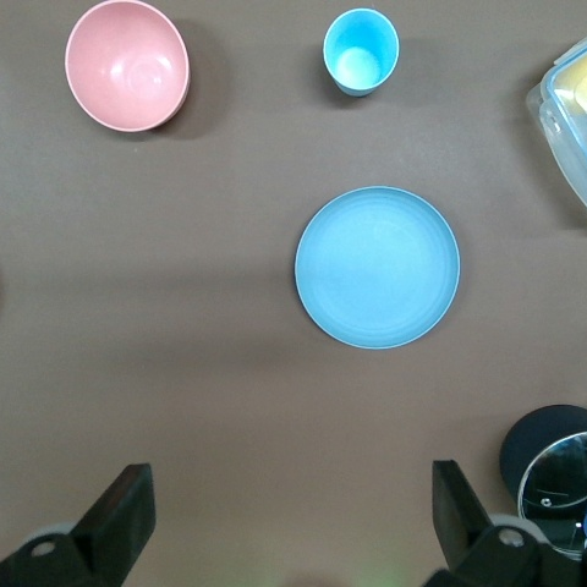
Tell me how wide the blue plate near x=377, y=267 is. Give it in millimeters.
202 millimeters
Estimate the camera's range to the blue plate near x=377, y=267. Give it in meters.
0.588 meters
